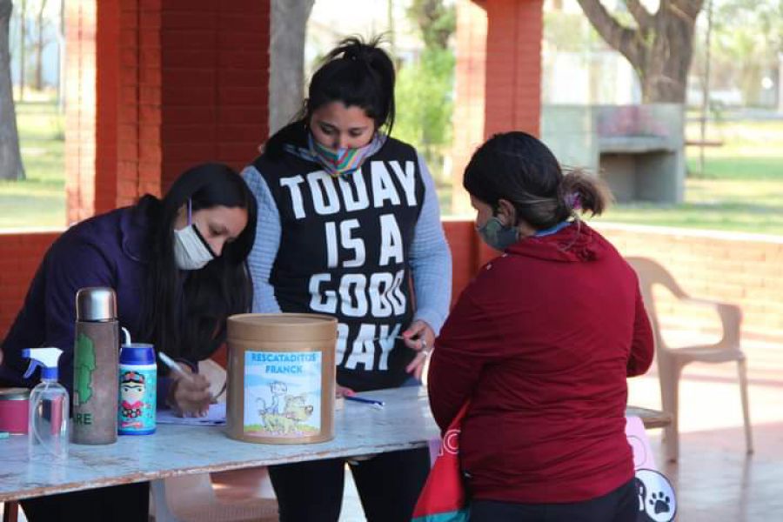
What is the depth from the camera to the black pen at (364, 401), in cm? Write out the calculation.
Edges: (343, 396), (384, 404)
Real size across the line of sight ≈ 9.7 cm
Size in the image = √((384 − 343)² + (404 − 396)²) = 42 px
Focal length ≈ 2090 px
Depth = focal length × real size / size in the image = 2090 × 9.7 / 42 = 482.7 cm
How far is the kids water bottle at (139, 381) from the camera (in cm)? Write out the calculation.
Edges: (125, 328), (123, 434)
Real size across the line of sight ≈ 21.5 cm
Size in the image = √((125 − 123)² + (434 − 328)²) = 106 px
Depth = focal length × real size / size in the image = 2090 × 21.5 / 106 = 423.9 cm
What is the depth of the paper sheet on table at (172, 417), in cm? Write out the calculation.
Edges: (156, 421), (225, 413)
Real size across the line of sight ≈ 15.0 cm
Size in the image = √((225 − 156)² + (421 − 413)²) = 69 px
Depth = focal length × real size / size in the image = 2090 × 15.0 / 69 = 454.3 cm
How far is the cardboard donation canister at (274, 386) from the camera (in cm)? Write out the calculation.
Edges: (281, 313), (281, 444)
Real size across the line of sight ≈ 26.4 cm
Size in the image = 444 − 313 = 131 px
Depth = focal length × real size / size in the image = 2090 × 26.4 / 131 = 421.2 cm
